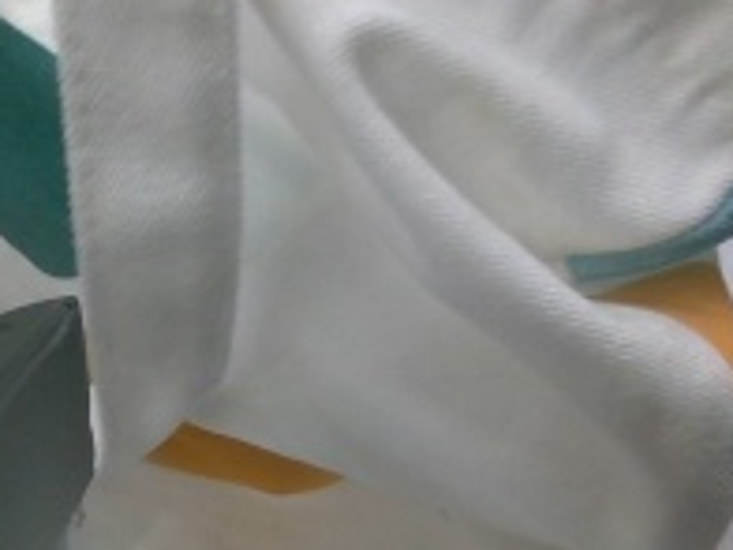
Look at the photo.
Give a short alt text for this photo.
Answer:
Close-up of folded white fabric
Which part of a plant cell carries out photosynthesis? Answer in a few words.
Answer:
The chloroplast
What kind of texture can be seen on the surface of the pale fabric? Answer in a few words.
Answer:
Fine diagonal ribbed weave
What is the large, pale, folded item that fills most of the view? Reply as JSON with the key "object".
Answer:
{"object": "cloth"}
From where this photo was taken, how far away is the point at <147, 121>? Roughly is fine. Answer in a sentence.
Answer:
In camera coordinates, the point at <147, 121> has a depth of 9 cm.
